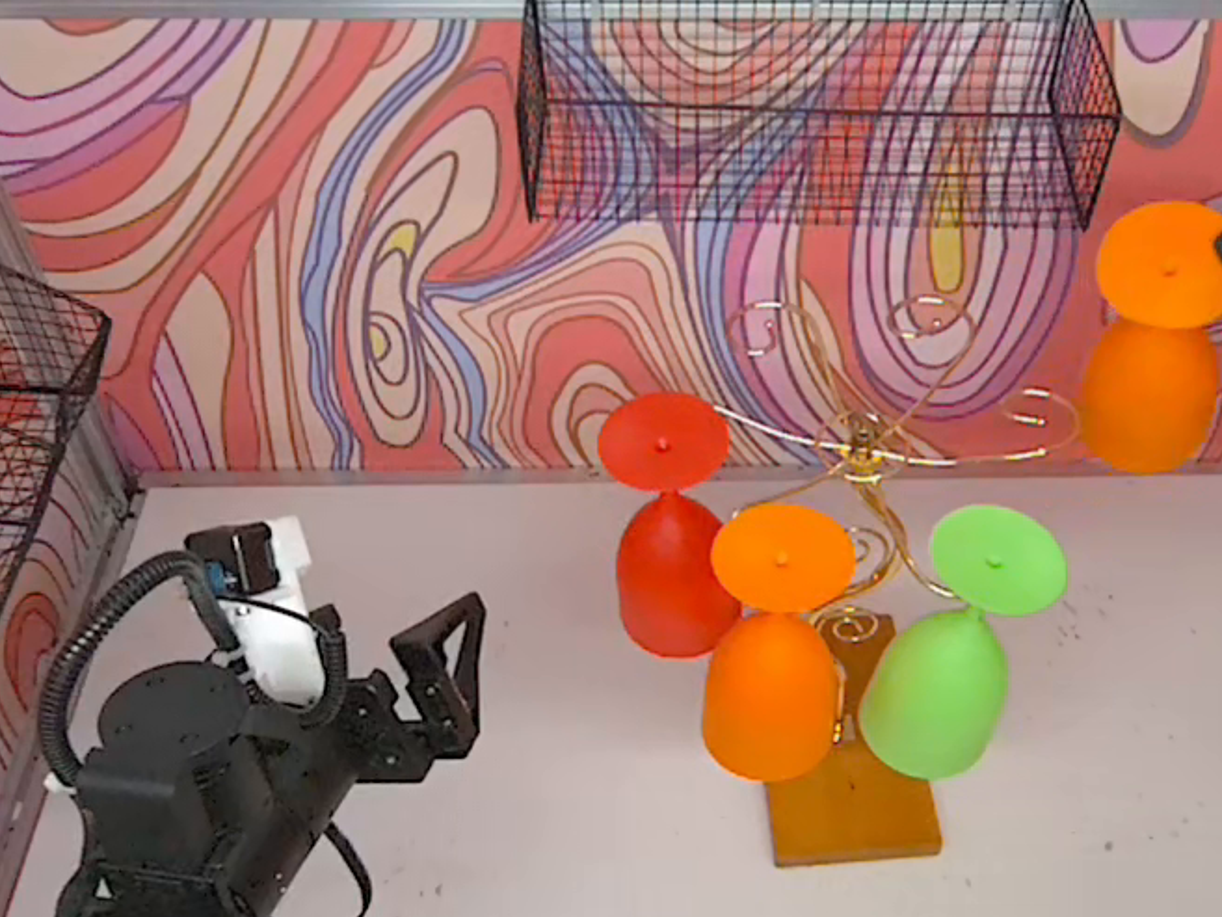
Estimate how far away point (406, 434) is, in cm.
124.6
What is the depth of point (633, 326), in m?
1.17
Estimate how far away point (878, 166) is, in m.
1.06
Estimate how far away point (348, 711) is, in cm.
64.4
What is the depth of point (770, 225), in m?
1.10
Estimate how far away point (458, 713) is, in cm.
66.1
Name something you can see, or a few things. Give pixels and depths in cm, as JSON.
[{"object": "red wine glass", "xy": [674, 443], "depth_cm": 78.6}]
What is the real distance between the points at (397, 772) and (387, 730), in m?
0.03
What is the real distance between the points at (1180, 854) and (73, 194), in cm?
97.4
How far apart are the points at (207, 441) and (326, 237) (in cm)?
26.0
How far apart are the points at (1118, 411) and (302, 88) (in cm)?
63.6
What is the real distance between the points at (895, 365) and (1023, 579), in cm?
52.2
